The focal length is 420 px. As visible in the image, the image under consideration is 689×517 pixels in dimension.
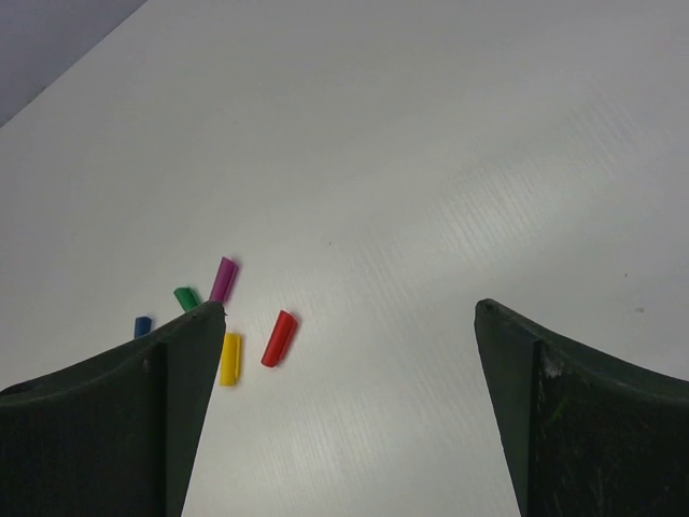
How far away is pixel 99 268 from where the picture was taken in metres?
0.421

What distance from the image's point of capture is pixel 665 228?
9.20 inches

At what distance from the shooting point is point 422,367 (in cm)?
27.1

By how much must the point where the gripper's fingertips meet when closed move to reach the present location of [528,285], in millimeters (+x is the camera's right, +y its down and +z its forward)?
(108, -3, 107)

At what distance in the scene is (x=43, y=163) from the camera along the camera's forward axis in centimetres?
50.9

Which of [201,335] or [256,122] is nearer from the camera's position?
[201,335]

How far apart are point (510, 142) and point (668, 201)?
9.7cm

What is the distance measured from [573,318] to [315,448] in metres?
0.184

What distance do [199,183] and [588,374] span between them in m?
0.374

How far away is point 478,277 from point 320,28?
0.872 feet

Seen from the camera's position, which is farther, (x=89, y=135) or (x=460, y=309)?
(x=89, y=135)

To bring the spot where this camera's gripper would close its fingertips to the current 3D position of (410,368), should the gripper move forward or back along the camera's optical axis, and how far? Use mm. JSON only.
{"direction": "forward", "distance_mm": 124}

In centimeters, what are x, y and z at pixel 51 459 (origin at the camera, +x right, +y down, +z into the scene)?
(-4.7, 3.0, 6.5)

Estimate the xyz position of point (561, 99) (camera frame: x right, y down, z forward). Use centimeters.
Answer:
(13.7, -10.8, 27.4)

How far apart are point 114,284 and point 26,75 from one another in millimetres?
386

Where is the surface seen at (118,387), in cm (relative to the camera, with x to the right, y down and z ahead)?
(-4.6, 2.4, 8.3)

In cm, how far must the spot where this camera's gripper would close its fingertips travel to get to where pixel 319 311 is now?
16.3

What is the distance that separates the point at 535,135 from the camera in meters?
0.275

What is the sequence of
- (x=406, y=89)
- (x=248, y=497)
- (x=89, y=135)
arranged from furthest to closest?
1. (x=89, y=135)
2. (x=406, y=89)
3. (x=248, y=497)

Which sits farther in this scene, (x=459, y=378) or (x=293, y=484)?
(x=293, y=484)

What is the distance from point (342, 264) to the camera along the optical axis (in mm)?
311

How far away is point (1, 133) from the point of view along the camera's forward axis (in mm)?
568

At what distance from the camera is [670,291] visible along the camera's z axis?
0.226 metres

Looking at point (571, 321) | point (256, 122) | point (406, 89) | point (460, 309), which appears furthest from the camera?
point (256, 122)

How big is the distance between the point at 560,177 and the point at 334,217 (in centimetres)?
15.7

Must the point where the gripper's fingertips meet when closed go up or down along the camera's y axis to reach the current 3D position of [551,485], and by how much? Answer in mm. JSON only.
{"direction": "down", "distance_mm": 34}

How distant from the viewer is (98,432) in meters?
0.077
